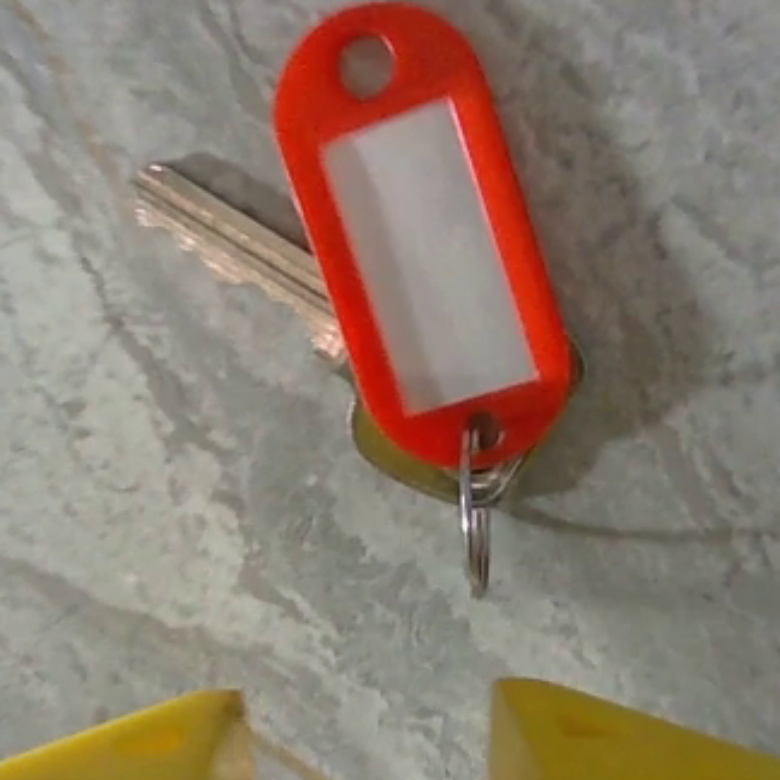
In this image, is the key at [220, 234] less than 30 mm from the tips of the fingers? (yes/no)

no

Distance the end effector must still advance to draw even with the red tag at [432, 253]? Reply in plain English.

The axial distance from the jaws to the red tag at [432, 253] is 1.0 in.

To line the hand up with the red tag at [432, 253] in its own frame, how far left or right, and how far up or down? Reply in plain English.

Aligning the claw with the red tag at [432, 253] in the gripper's frame takes 0.3 in to the right and 1.6 in up.

